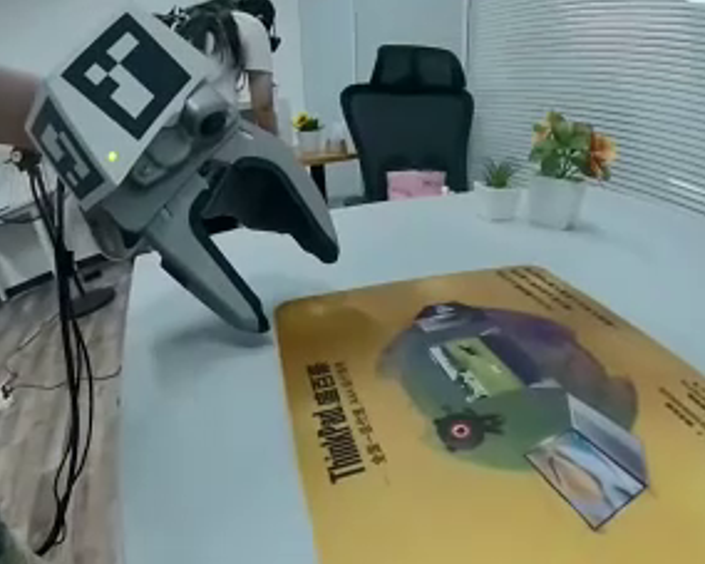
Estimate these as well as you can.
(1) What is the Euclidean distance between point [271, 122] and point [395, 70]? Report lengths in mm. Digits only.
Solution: 474
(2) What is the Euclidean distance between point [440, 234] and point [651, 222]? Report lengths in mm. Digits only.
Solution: 417
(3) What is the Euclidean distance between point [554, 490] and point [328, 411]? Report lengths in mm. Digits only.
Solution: 115
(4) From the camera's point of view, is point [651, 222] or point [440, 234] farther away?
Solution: point [651, 222]
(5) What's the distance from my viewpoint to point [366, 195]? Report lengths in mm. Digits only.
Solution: 1476
